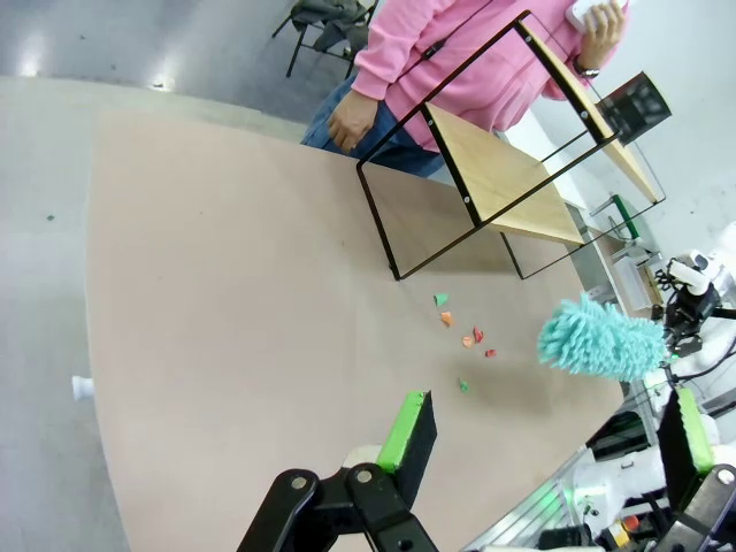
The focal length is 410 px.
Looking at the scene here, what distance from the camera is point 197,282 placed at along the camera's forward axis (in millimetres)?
449

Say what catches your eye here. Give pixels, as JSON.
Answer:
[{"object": "shelf", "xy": [507, 174]}]

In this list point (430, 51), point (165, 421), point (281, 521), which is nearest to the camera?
point (281, 521)

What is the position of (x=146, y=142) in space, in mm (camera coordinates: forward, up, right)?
(463, 205, -302)

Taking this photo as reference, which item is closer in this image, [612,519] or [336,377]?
[336,377]

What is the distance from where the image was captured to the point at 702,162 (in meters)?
1.80

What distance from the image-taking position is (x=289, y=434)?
0.45 meters

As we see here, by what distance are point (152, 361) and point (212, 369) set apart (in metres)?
0.07

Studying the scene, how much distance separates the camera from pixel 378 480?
0.310 feet

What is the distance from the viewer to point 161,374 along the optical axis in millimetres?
358

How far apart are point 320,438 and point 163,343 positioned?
222 mm

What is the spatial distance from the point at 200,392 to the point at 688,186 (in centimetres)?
258.4

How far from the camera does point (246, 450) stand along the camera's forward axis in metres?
0.40

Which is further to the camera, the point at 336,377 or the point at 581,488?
the point at 581,488

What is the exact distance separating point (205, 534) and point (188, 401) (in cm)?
12.9

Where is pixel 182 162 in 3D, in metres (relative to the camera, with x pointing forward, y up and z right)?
(0.506, 0.185, -0.266)

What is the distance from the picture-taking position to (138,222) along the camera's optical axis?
1.351 ft

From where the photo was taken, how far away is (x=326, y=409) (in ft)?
1.71
